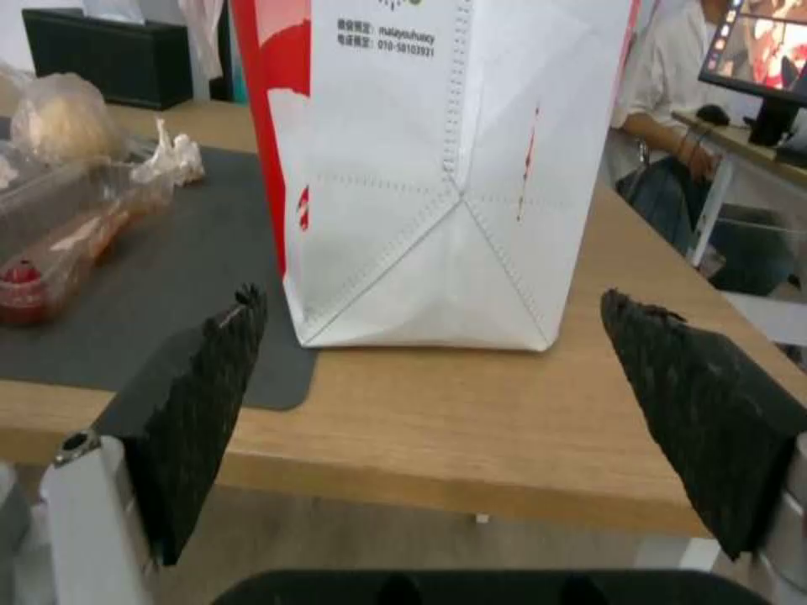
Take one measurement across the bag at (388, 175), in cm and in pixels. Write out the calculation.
Actual size: about 23.2 cm
Endpoints: (265, 175), (596, 175)
Apparent size = 596 - 265 = 331 px
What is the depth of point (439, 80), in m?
0.247
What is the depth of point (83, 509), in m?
0.061
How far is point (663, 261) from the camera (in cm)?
46.6
